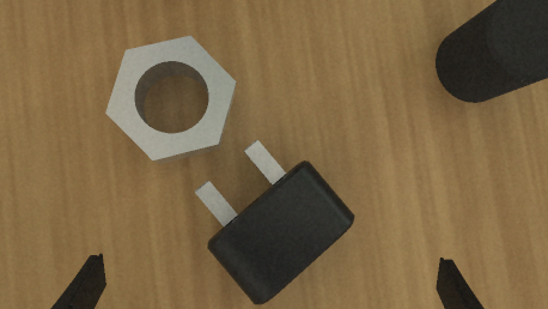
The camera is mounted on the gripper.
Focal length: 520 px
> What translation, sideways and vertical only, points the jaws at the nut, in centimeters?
4.1 cm to the left, 3.5 cm up
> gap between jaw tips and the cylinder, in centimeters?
10.3 cm
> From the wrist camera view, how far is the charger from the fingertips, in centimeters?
4.0 cm
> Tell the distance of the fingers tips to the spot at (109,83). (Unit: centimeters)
10.4 cm
